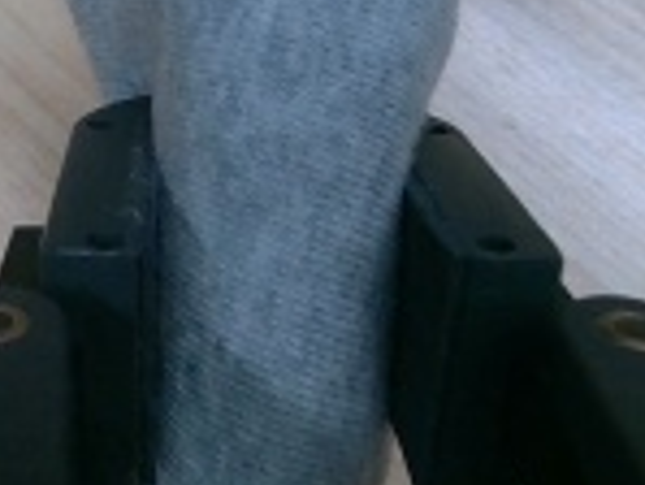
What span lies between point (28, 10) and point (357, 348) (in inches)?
3.38

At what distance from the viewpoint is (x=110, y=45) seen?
9.5cm

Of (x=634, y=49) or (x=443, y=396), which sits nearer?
(x=443, y=396)

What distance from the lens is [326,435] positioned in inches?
3.42

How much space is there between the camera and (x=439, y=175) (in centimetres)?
9.1

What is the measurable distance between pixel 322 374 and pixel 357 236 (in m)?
0.013

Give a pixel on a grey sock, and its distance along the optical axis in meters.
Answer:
(253, 62), 0.081 meters

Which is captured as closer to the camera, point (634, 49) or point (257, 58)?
point (257, 58)

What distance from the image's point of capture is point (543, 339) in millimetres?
78

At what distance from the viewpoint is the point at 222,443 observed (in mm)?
86

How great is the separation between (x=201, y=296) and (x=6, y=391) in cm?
2.5

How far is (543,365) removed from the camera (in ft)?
0.253

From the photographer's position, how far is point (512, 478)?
0.084 m

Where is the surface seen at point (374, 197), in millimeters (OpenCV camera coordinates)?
(4, -4, 87)

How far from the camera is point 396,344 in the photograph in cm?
9.1

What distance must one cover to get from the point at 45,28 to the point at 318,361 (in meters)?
0.083

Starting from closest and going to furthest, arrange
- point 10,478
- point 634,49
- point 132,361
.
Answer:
point 10,478 → point 132,361 → point 634,49

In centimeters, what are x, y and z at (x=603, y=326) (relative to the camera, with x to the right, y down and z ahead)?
(2.1, 0.6, 7.5)
